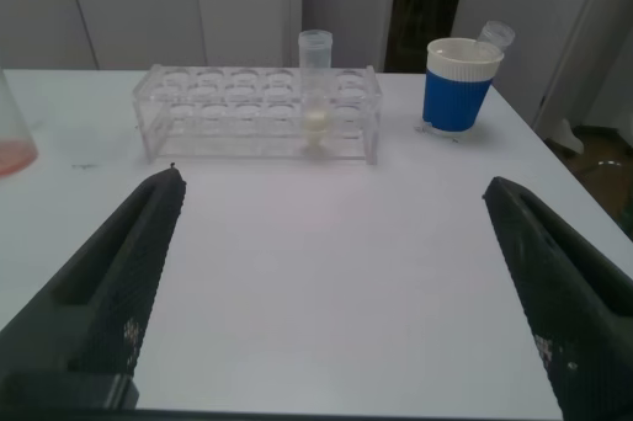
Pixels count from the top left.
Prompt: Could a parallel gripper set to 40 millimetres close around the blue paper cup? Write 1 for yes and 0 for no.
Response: 0

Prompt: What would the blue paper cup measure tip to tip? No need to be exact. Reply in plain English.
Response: Roughly 104 millimetres at its longest.

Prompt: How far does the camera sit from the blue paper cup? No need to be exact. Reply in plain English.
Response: Estimated at 401 millimetres.

